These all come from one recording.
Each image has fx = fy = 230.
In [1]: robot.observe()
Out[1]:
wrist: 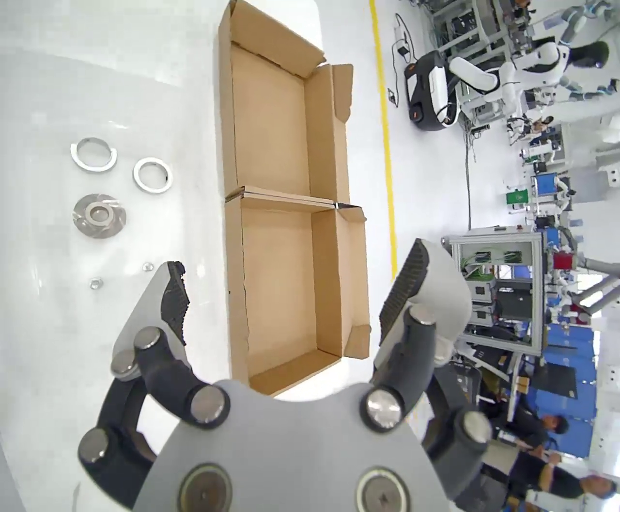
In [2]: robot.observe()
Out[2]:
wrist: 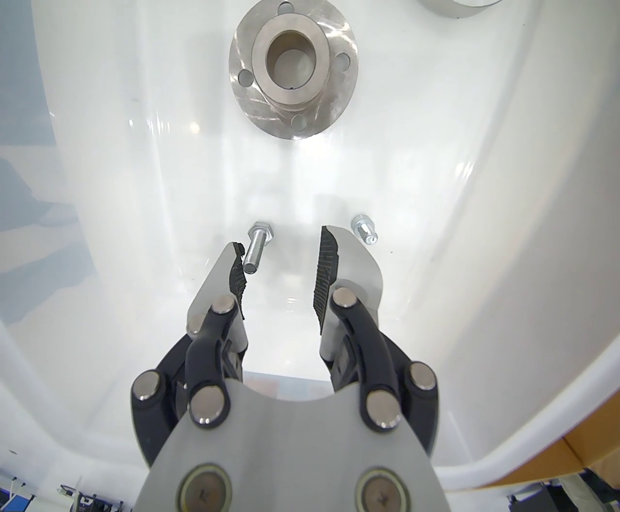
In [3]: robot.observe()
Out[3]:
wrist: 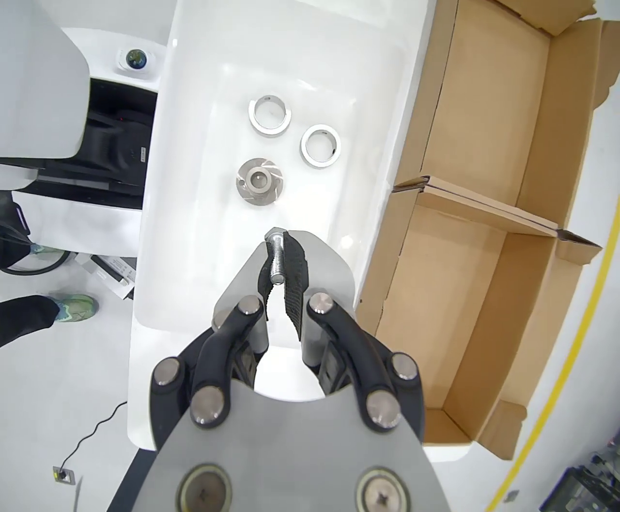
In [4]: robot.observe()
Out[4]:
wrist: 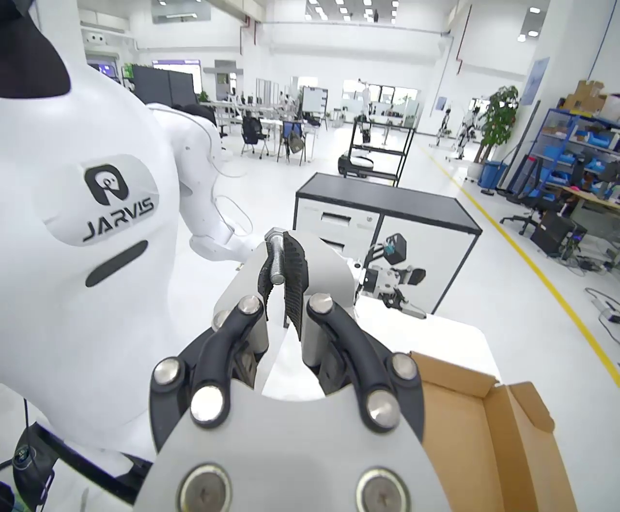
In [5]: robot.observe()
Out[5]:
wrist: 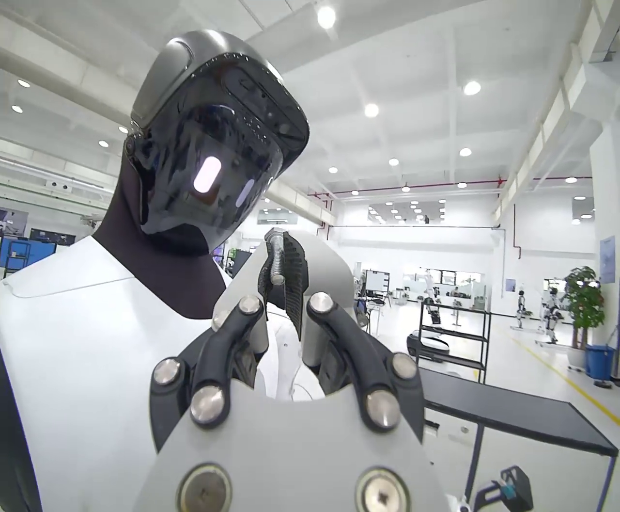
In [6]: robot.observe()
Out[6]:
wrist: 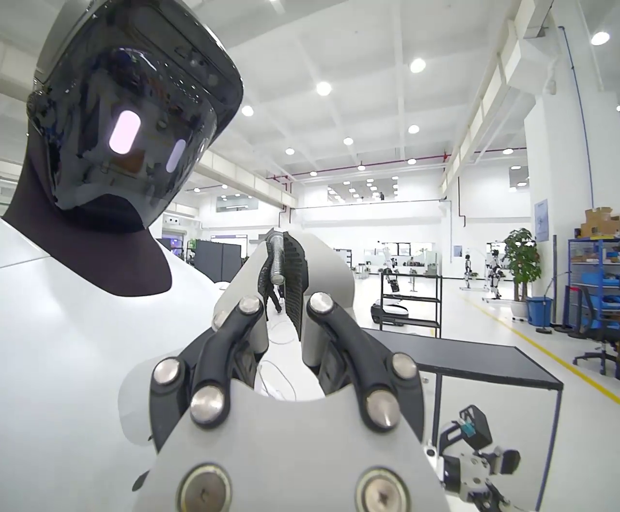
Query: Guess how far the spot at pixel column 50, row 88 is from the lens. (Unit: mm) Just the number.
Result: 167
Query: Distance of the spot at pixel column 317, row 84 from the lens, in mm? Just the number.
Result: 4026
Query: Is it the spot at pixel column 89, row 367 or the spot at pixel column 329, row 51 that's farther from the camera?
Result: spot at pixel column 329, row 51
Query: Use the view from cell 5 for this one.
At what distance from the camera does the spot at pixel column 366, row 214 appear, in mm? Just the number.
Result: 7085
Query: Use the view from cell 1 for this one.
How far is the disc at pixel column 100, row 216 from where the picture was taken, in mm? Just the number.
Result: 287
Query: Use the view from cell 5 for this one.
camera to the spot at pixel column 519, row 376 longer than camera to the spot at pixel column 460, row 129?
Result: no
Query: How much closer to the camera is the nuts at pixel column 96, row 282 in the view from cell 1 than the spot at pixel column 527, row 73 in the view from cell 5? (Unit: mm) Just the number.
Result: 2735
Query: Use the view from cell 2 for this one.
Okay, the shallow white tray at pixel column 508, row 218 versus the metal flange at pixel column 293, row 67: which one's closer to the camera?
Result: metal flange
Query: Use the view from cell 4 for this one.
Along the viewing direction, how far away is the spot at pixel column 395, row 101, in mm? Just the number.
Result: 5515
